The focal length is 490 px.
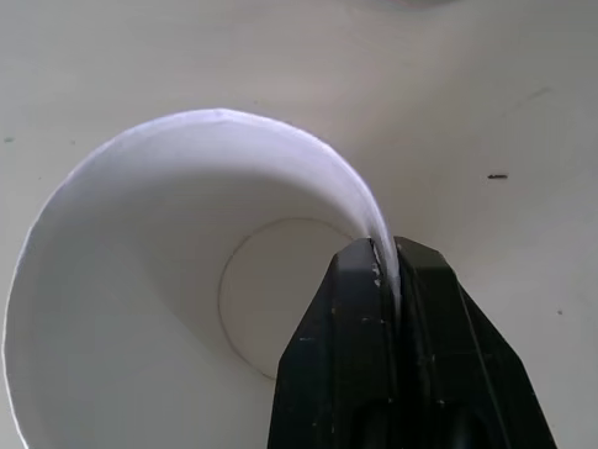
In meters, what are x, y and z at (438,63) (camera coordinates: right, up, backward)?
(0.052, 0.060, -0.176)

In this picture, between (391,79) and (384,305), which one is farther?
(391,79)

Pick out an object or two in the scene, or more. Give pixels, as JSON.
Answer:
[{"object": "paper cup", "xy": [148, 328]}]

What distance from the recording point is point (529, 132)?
0.17 meters

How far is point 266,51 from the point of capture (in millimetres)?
183

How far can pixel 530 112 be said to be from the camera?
0.17 m

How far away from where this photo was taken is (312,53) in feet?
0.60

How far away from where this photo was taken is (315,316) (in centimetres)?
7.0

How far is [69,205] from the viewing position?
90mm

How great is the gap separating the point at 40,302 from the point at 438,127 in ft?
0.44

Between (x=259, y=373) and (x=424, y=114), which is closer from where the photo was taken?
(x=259, y=373)

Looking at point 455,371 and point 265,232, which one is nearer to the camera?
point 455,371

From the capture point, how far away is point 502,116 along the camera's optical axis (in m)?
0.17

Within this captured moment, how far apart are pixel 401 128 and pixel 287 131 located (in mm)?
101

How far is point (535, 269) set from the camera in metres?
0.16

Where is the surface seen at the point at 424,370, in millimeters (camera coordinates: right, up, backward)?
(16, -18, -60)

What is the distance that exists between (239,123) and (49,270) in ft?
0.14

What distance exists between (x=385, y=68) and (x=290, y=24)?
0.133 ft
